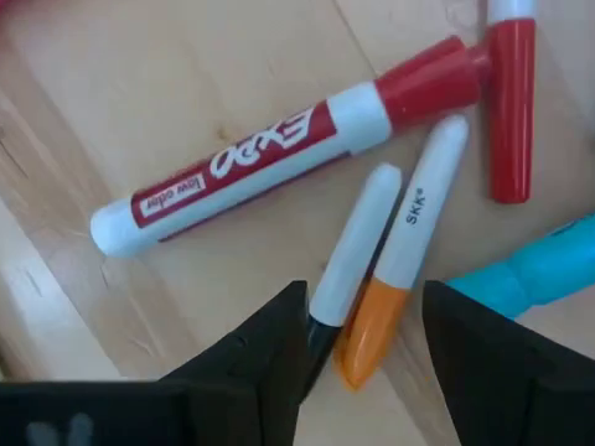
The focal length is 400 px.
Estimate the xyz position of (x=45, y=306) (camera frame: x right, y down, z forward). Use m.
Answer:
(-0.094, 0.031, 0.155)

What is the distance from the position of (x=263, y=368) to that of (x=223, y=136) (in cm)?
8.4

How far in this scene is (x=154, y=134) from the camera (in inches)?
5.22

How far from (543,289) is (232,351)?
82 mm

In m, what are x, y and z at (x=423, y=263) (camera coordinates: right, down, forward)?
(0.039, 0.012, 0.121)

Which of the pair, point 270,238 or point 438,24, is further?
point 270,238

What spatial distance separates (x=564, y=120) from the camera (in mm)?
103

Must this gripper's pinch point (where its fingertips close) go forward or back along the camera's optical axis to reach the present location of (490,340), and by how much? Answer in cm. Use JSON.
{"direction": "back", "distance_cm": 4.0}

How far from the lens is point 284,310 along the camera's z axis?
0.09 m

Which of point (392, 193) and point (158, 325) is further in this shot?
point (158, 325)

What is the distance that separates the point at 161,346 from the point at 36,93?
96mm

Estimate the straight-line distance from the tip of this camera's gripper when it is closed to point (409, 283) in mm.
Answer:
15

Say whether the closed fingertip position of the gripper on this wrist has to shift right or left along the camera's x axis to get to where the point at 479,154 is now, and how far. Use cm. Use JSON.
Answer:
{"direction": "right", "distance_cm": 3.3}

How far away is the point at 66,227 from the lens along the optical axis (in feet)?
0.48

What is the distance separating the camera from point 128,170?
13.7 centimetres

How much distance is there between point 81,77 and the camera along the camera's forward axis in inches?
5.29

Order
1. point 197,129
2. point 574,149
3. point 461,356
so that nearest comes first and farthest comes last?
point 461,356, point 574,149, point 197,129

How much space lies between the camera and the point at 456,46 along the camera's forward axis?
96mm

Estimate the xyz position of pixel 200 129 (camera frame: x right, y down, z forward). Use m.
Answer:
(-0.030, -0.029, 0.129)

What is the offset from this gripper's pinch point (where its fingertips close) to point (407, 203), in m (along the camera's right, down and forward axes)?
(0.012, -0.024, 0.002)

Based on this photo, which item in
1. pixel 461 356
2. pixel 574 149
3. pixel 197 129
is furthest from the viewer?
pixel 197 129

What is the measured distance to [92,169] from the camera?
14.0 centimetres

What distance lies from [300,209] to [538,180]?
7.0 centimetres

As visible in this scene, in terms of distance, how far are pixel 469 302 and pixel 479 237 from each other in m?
0.04

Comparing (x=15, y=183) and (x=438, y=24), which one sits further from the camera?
(x=15, y=183)

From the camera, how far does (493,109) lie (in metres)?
0.10

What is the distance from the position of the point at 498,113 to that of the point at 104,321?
5.82 inches
